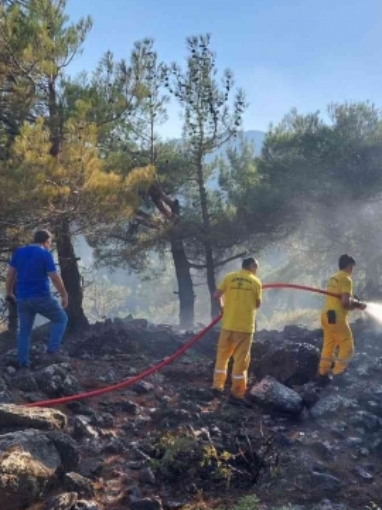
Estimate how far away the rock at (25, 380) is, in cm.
700.8
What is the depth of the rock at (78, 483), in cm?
492.6
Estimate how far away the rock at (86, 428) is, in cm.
605.1
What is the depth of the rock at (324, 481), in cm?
545.3
